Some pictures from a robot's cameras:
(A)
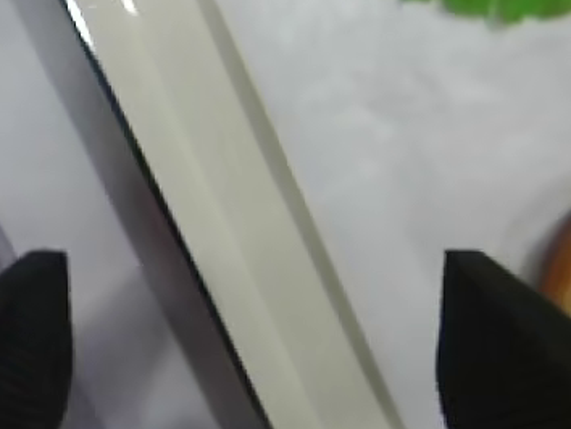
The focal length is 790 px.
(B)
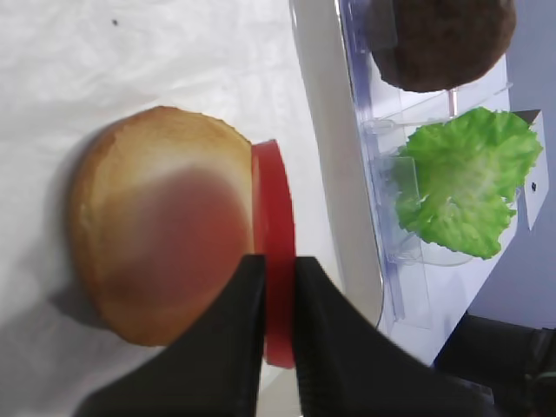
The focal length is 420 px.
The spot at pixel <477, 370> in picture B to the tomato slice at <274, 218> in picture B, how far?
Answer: 426 millimeters.
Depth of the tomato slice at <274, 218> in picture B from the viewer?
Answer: 108 millimeters.
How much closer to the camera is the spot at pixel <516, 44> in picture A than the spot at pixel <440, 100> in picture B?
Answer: 191 millimeters.
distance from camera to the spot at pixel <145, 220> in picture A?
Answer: 234 millimeters.
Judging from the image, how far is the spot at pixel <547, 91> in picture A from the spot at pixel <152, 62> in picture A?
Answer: 111 millimeters.
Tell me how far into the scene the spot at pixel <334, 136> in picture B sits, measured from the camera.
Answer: 259 millimeters.
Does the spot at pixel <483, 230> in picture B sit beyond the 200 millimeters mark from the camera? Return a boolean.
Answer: True
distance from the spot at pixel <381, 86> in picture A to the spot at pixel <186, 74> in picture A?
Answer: 55 millimeters.
